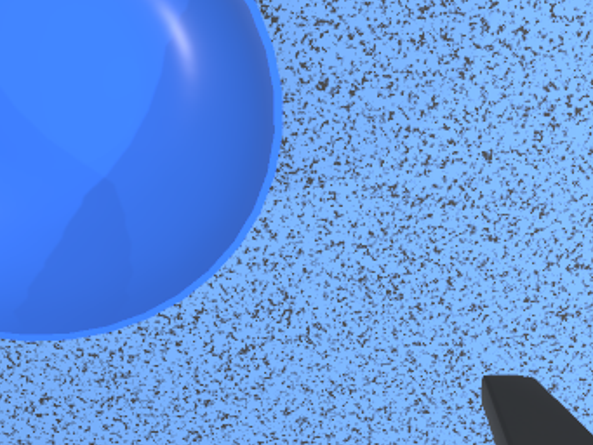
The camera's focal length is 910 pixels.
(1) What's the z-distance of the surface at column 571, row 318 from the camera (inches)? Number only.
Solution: 17.3
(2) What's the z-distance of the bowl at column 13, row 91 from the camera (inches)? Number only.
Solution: 14.5
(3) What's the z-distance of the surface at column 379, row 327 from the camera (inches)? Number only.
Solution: 17.1
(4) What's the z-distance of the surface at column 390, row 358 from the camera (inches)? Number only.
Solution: 17.4
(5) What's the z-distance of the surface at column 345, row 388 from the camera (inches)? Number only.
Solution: 17.6
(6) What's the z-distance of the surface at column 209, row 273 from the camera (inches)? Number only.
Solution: 14.2
